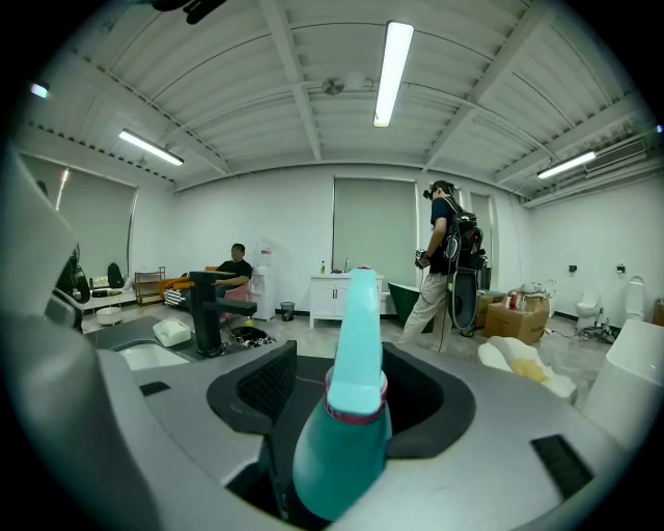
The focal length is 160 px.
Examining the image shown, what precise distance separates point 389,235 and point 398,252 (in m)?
0.348

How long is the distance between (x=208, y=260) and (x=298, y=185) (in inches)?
96.45

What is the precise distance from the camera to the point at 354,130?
6.289ft

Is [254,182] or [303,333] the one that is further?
[254,182]

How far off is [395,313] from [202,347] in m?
2.736

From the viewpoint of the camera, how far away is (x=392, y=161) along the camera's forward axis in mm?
2373

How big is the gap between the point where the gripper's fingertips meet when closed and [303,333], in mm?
2196

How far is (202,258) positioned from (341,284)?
304.8 centimetres

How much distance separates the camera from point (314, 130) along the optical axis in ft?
5.942

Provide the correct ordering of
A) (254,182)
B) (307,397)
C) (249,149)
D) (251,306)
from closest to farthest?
(307,397), (251,306), (249,149), (254,182)

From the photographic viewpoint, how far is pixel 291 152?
8.070 ft

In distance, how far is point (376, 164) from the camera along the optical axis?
2.611 metres

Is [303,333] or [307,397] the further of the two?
[303,333]

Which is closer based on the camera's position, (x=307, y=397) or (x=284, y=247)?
(x=307, y=397)

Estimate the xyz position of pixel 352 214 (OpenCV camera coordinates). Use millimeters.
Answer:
(329, -953, 2767)

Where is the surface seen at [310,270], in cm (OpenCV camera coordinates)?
(-40.9, 6.7, 271.5)

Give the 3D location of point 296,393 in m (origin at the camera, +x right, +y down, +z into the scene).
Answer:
(-0.065, 0.217, 0.221)

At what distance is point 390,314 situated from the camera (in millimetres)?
2560

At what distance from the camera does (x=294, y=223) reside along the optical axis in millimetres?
2711

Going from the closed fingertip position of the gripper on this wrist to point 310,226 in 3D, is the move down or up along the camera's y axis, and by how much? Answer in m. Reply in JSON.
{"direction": "up", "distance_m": 0.756}

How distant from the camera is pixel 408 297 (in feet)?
6.759

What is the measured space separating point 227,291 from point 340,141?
9.283 feet

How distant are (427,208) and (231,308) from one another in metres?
3.192

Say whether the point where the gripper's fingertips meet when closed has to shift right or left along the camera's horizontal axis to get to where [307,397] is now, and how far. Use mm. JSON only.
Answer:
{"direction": "left", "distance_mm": 37}

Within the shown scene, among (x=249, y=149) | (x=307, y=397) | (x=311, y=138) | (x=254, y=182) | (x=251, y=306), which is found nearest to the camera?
(x=307, y=397)

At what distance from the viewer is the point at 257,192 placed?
2719mm

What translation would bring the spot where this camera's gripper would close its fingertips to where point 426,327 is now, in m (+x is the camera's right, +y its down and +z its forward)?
(1.344, 0.826, 1.884)
